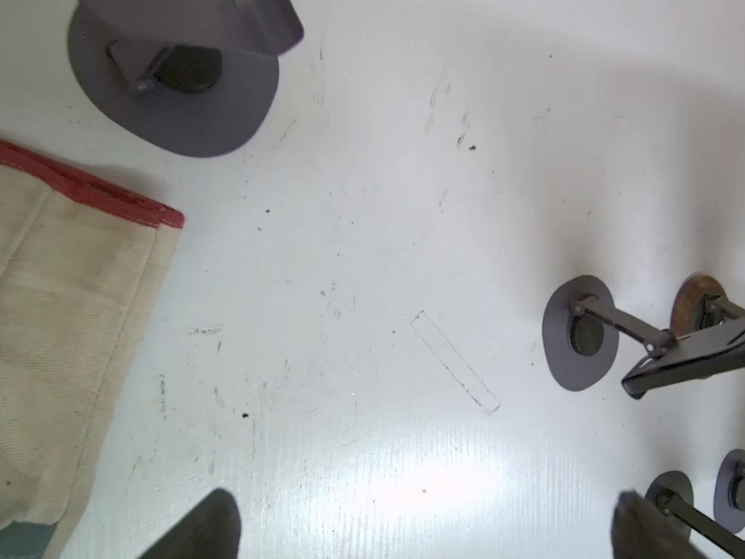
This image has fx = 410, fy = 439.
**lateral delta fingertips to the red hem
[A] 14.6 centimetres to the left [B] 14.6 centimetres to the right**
A

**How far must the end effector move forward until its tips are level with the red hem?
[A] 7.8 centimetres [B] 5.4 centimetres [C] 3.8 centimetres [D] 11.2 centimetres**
D

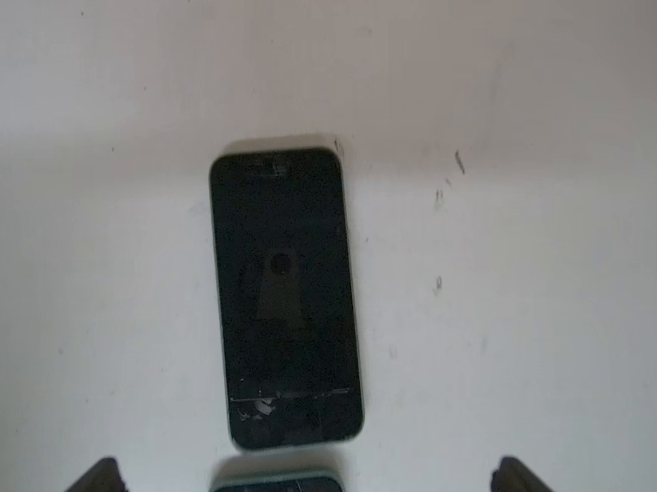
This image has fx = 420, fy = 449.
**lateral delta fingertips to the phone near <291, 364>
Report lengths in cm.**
0.6 centimetres to the left.

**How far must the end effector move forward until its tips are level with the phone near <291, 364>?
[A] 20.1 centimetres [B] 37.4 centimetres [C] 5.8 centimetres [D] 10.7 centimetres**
D

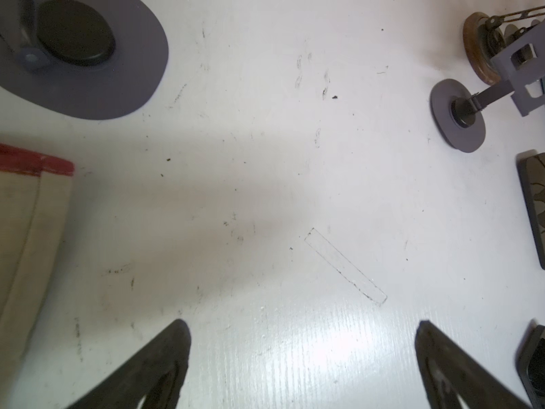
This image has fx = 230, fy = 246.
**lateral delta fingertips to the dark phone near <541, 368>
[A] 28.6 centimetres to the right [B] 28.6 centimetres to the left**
A

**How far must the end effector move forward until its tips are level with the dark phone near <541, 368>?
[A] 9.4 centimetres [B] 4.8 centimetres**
A

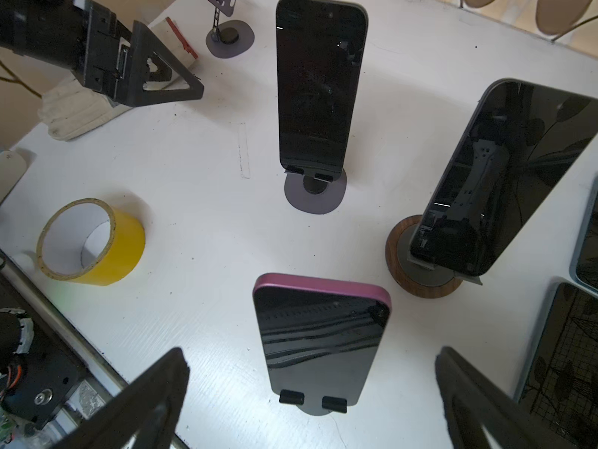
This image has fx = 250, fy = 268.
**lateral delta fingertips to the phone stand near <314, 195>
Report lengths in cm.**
0.8 centimetres to the right.

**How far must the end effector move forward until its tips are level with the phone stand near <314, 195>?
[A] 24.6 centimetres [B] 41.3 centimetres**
A

